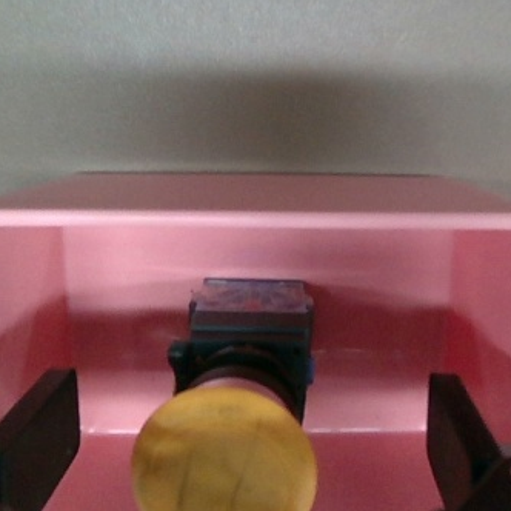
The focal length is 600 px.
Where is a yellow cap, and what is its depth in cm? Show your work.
Position in the image: (223, 457)
Endpoints: (133, 462), (314, 462)
Size in pixels = 314 - 133 = 181 px
Actual size ≈ 3.8 cm
Depth = focal length * actual size / size in pixels = 600 * 3.8 / 181 = 12.6 cm
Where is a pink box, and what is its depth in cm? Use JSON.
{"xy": [436, 276], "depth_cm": 20.1}
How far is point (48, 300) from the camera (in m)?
0.180
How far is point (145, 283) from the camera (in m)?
0.196
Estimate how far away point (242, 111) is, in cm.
18.7
